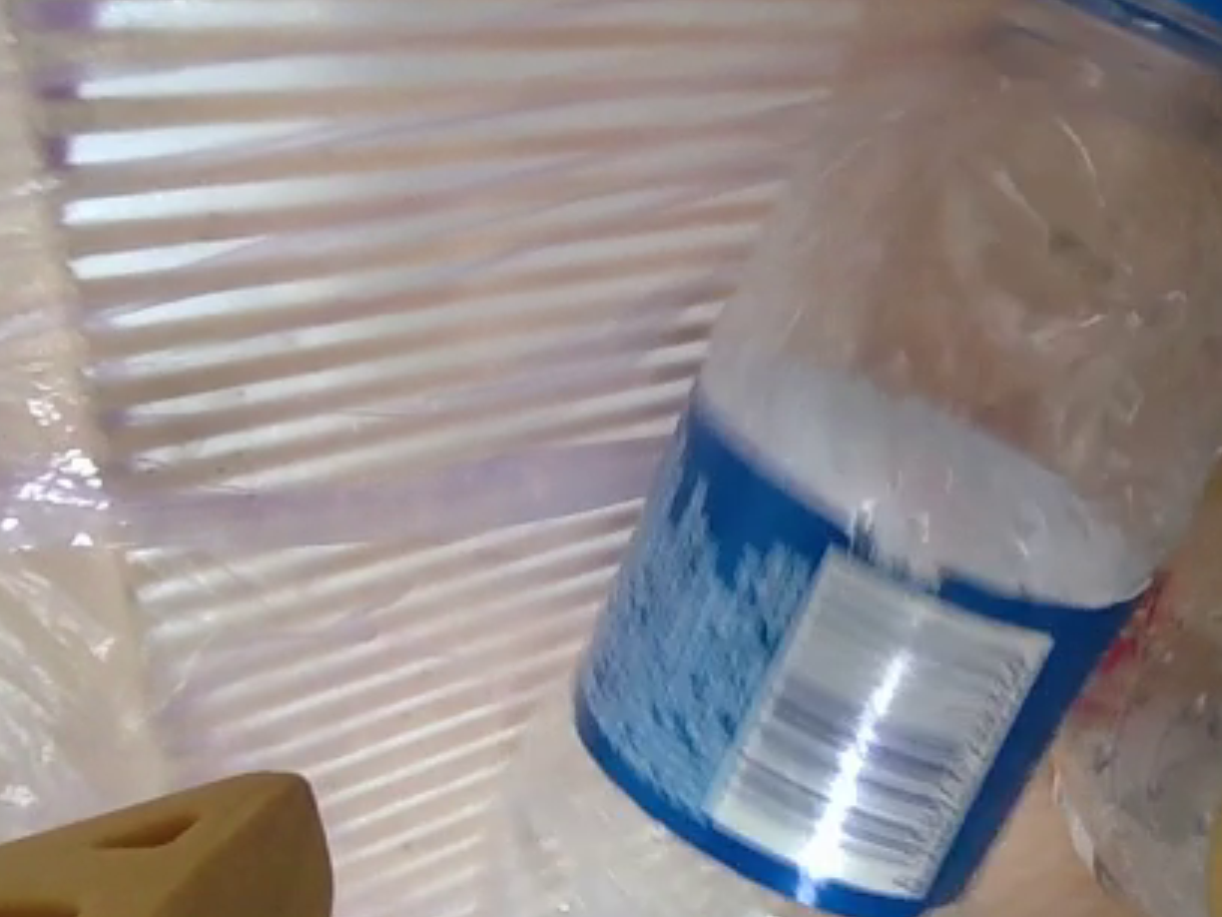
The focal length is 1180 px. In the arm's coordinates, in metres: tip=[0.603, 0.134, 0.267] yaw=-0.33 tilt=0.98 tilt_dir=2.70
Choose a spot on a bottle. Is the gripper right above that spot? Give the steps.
Bottle: at (956, 424)
Going straight down, the gripper lands at: (1050, 705)
Offset right in the image ≈ -0.013 m
Offset up in the image ≈ 0.024 m
Image right, in the arm's axes = (cos(yaw), sin(yaw)) = (cos(-0.33), sin(-0.33)) = (0.946, -0.324)
Image up, in the arm's axes = (-sin(yaw), cos(yaw)) = (0.324, 0.946)
Move = offset right · image right + offset up · image up = -0.013 · (0.946, -0.324) + 0.024 · (0.324, 0.946) = (-0.005, 0.027) m
Goal = tip + move = (0.603, 0.134) + (-0.005, 0.027) = (0.598, 0.161) m
Length of the move = √((-0.005)² + 0.027²) = 0.027 m
Lined up (within 0.02 m)? 0.027 ≥ 0.02, so no
